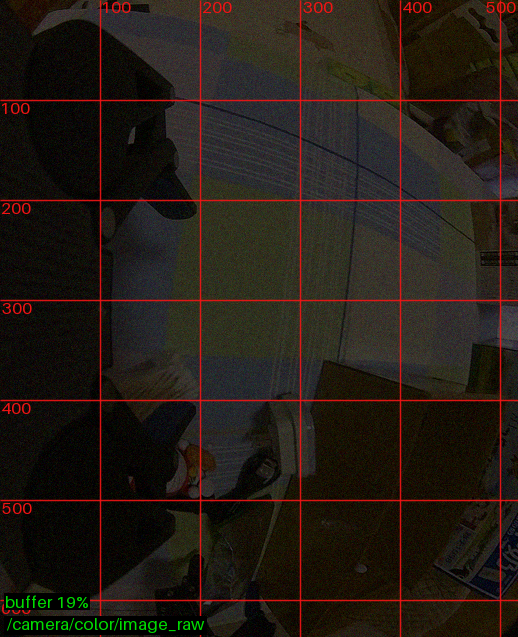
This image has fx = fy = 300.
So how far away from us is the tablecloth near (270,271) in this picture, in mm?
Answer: 259 mm
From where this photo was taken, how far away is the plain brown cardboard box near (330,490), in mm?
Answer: 226 mm
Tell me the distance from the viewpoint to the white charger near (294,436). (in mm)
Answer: 216 mm
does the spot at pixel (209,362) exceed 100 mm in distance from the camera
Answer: yes
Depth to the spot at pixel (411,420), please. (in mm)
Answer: 180 mm
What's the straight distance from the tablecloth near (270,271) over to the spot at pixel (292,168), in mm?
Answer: 105 mm
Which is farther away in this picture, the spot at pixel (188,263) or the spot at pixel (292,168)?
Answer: the spot at pixel (292,168)
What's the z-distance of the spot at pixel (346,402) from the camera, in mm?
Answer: 245 mm
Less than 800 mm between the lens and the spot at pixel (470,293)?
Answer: yes
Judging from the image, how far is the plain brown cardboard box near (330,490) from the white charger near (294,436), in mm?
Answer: 73 mm
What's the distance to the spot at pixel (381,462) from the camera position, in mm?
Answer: 190 mm
